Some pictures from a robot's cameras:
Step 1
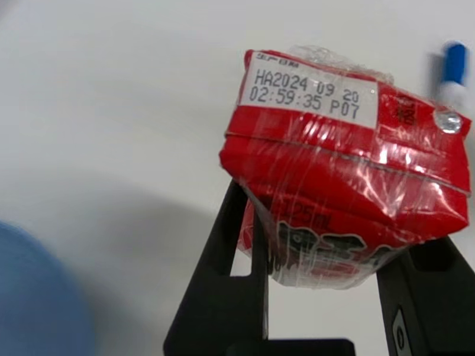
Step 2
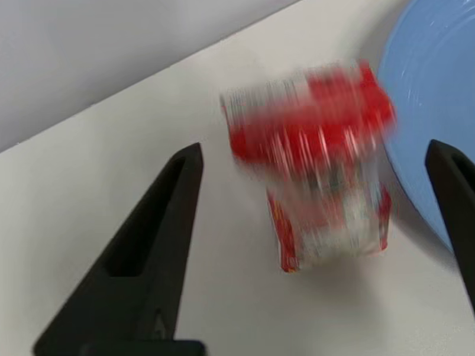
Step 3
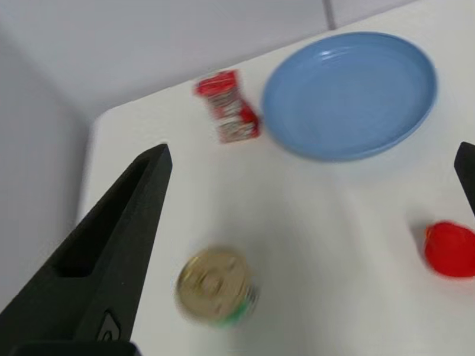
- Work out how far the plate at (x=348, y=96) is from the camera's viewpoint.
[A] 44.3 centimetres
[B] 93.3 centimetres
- A
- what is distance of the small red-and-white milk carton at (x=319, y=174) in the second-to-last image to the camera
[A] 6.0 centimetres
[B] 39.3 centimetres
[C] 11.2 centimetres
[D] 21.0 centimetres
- C
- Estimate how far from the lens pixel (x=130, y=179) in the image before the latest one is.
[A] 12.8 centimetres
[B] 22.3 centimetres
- B
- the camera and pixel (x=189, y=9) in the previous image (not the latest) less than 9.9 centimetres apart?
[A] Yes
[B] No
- B
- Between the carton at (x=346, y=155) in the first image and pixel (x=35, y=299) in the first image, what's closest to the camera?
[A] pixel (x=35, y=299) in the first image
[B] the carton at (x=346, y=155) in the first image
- B
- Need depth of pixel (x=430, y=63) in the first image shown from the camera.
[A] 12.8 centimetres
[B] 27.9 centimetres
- B
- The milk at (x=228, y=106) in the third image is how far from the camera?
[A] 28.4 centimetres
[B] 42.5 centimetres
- B
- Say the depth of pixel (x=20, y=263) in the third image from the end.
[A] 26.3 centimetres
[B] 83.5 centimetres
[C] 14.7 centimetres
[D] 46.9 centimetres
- A
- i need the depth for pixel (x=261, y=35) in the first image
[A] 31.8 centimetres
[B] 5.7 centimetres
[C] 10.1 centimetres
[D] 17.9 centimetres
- A
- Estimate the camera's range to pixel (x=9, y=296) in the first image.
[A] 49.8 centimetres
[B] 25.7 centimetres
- B
